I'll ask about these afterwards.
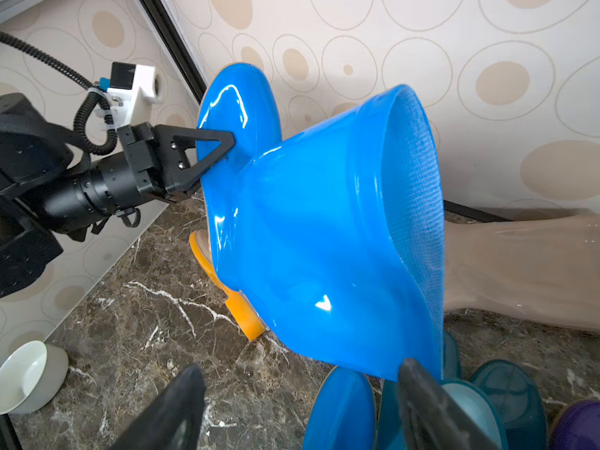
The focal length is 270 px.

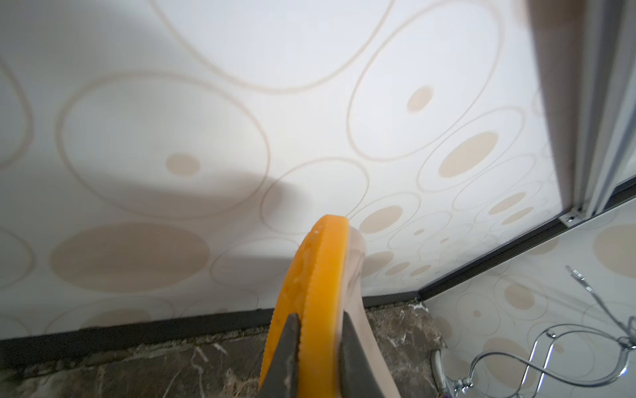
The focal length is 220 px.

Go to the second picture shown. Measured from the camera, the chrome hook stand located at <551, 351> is 51.4 cm away.
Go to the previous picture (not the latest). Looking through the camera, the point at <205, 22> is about 55.6 cm away.
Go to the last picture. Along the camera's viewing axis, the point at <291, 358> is 6.3 cm out.
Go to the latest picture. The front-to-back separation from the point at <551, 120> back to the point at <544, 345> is 31.3 cm.
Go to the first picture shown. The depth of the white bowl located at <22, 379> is 52.5 cm.
